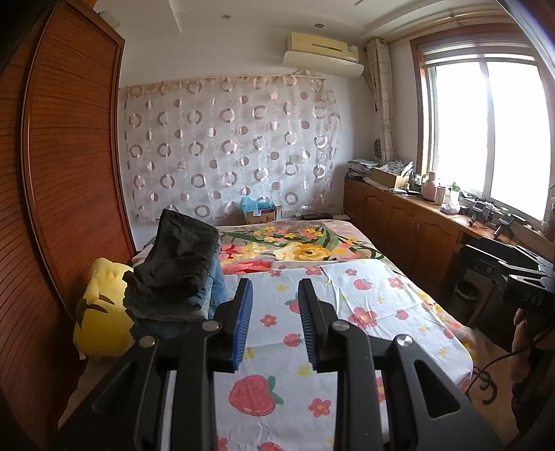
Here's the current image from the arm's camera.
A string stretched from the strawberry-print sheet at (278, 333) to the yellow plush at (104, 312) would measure 0.50 m.
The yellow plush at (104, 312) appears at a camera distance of 0.43 m.
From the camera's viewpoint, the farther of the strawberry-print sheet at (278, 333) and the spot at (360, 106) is the spot at (360, 106).
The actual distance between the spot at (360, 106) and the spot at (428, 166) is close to 1.04 m.
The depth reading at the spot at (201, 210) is 2.08 m.
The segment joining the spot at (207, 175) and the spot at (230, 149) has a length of 0.34 m.
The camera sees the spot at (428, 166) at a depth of 1.61 m.
